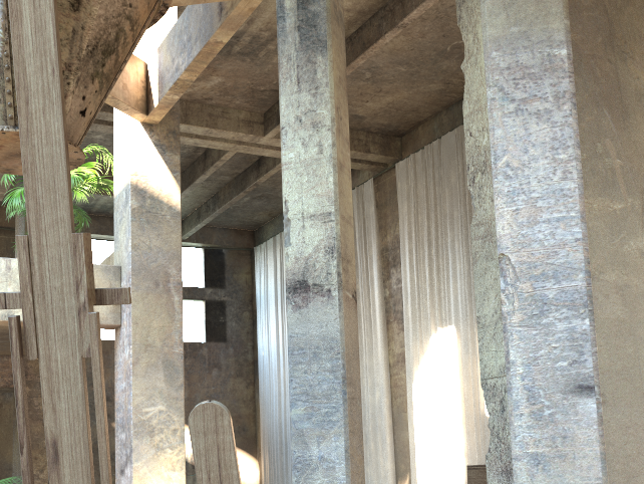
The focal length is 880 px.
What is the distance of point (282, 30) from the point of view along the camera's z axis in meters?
5.23

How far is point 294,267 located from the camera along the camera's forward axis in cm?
488

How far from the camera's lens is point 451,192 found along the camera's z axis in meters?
19.3

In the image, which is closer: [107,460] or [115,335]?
[107,460]

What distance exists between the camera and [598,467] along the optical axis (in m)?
2.94

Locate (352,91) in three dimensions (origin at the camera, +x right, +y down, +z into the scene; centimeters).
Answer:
(66, -315, 1909)

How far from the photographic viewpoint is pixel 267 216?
28.0 meters

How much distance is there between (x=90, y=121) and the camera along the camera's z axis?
6021mm

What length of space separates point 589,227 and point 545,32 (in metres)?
1.21

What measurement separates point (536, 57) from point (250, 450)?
25.9 meters

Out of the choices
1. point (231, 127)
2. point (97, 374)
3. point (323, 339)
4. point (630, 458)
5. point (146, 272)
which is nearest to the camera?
point (97, 374)

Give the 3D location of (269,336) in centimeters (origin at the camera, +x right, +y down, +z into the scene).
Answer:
(-163, 295, 2737)

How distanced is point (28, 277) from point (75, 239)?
7 centimetres

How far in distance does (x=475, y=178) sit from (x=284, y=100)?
1205mm

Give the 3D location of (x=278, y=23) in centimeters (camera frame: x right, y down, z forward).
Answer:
(-25, -124, 526)

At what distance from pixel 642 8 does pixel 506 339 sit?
2.51 m

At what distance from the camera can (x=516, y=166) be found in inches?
129

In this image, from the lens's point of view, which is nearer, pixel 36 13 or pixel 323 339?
pixel 36 13

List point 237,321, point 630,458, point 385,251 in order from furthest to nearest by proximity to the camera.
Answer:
point 237,321, point 385,251, point 630,458

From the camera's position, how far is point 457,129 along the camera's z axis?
19328 mm

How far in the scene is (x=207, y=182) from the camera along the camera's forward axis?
24596 millimetres

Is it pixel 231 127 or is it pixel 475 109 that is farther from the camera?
pixel 231 127

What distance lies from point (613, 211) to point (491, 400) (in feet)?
3.68
